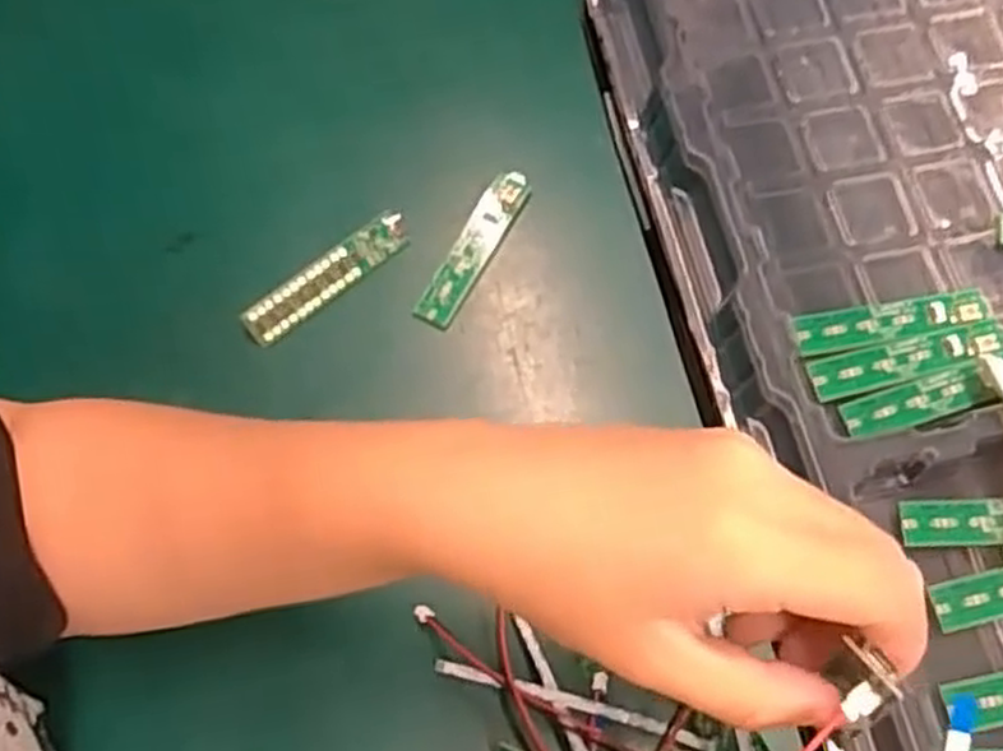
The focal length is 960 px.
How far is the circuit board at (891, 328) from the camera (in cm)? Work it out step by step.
Edges: (793, 340), (986, 300)
Real size ~ 8.1 cm
Size in the image = sqrt((986 - 793)**2 + (340 - 300)**2) = 197 px
Distance from the camera = focal length * real size / size in the image = 960 * 8.1 / 197 = 39.5 cm
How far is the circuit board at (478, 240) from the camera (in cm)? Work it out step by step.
Edges: (520, 172), (428, 324)
Real size ~ 8.3 cm
Size in the image = sqrt((520 - 428)**2 + (324 - 172)**2) = 178 px
Distance from the camera = focal length * real size / size in the image = 960 * 8.3 / 178 = 44.8 cm
